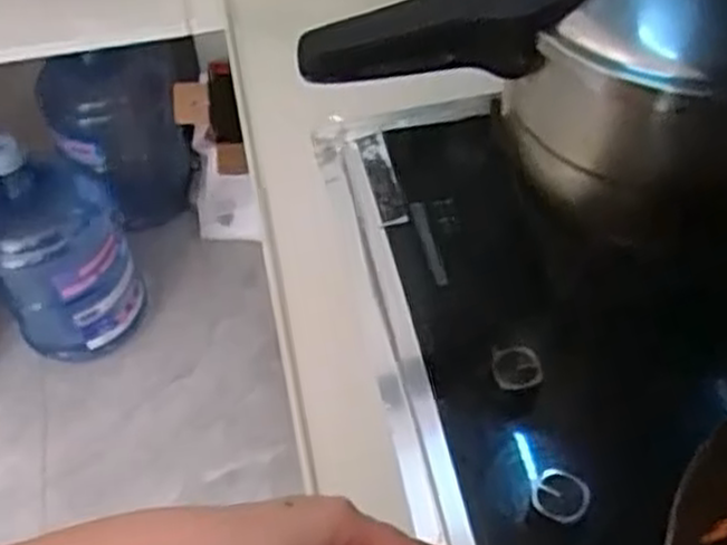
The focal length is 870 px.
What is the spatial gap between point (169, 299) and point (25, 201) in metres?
0.363

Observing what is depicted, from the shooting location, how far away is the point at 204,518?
0.394 m

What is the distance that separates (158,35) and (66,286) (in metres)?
0.489

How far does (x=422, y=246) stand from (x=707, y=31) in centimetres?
29.7

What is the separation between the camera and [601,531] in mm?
659

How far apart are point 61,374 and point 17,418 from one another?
0.113 meters

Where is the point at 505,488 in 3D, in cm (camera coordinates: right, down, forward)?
(11.2, 17.1, 68.8)

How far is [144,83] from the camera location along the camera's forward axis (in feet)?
4.882

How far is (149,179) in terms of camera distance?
5.443 ft

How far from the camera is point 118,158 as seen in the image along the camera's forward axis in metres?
1.605

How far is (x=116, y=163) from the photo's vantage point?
5.274ft

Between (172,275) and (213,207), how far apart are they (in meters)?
0.159

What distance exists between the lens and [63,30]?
3.626 feet

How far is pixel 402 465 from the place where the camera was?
1.045 m

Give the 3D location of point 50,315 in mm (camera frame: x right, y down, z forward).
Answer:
(-539, 74, 1490)

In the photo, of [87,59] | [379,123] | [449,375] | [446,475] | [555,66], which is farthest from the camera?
[87,59]

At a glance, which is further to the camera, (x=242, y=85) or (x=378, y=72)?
(x=242, y=85)

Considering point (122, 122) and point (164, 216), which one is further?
point (164, 216)

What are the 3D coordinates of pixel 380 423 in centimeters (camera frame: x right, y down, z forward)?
(2.0, 18.2, 104.0)

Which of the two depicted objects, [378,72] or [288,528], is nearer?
[288,528]

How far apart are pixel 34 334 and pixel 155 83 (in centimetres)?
49.1

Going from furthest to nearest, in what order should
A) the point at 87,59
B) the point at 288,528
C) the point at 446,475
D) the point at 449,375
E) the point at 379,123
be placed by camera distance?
1. the point at 87,59
2. the point at 446,475
3. the point at 379,123
4. the point at 449,375
5. the point at 288,528

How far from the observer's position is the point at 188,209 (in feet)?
5.749
